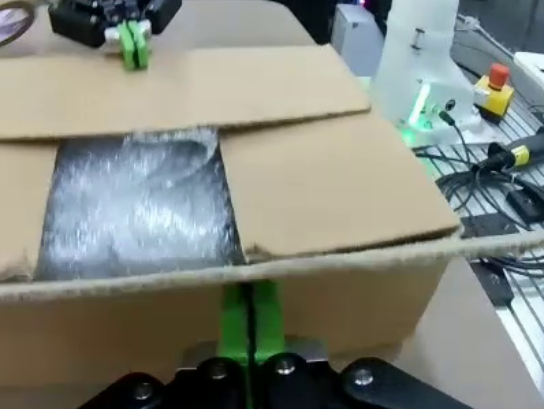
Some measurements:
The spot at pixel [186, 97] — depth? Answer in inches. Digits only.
13.6

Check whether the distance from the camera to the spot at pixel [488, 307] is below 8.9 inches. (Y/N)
N

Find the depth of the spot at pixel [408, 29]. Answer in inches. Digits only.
28.6

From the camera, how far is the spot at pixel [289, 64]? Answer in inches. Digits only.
15.8

